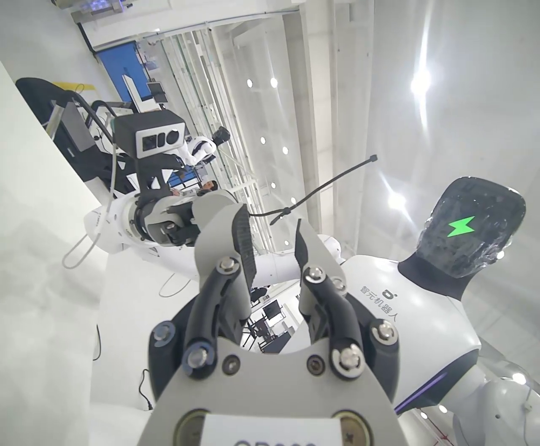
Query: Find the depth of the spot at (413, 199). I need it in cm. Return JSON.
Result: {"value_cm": 359.0}
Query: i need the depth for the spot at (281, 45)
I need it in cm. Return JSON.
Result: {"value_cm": 401.1}
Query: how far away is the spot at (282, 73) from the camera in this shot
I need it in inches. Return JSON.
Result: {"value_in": 170.2}
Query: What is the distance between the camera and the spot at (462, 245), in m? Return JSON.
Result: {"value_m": 0.388}
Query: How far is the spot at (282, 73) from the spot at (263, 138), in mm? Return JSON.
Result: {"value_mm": 1730}
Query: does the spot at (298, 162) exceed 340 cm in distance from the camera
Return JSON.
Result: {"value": true}
